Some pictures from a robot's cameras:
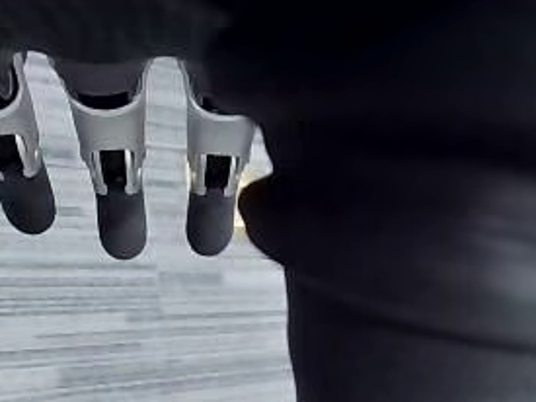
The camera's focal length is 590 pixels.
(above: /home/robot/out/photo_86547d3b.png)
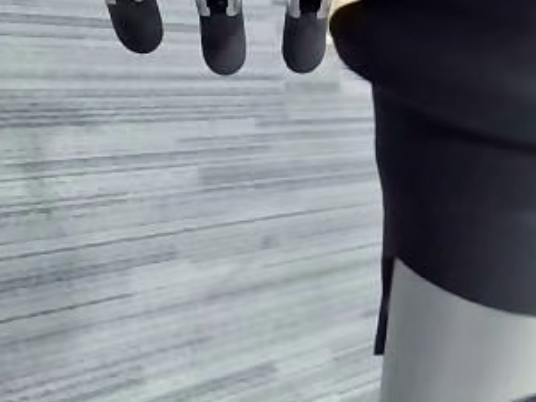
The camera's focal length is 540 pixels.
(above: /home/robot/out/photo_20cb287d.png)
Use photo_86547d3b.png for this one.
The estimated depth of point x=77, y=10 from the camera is 82 mm.
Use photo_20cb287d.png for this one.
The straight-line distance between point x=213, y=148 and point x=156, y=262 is 151 mm.
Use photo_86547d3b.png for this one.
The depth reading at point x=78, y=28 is 86 mm.
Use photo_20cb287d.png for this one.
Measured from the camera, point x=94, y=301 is 620 mm away.
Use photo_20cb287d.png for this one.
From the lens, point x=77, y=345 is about 613 mm away.
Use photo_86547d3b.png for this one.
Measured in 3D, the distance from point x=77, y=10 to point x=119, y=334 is 625 mm.
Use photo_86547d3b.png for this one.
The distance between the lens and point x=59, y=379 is 603 mm.
